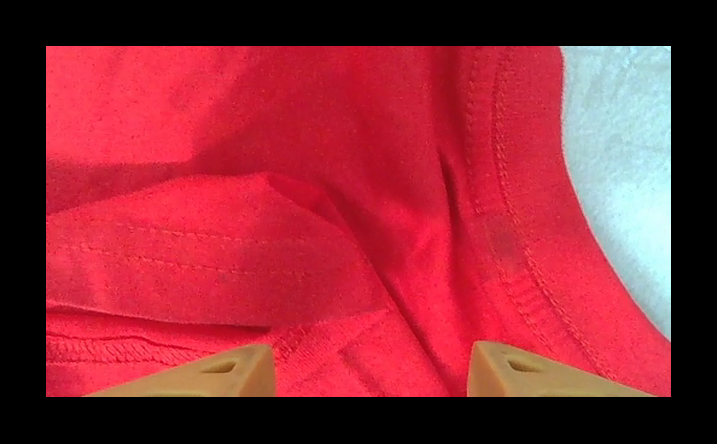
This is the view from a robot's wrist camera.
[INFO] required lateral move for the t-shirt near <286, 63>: left
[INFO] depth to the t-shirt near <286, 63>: 4.8 inches
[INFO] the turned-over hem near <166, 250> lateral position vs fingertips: left by 2.1 inches
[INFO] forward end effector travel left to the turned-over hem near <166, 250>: 1.3 inches
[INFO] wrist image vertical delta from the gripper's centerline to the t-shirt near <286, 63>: up by 1.9 inches
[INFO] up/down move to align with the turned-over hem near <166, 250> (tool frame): up by 0.2 inches
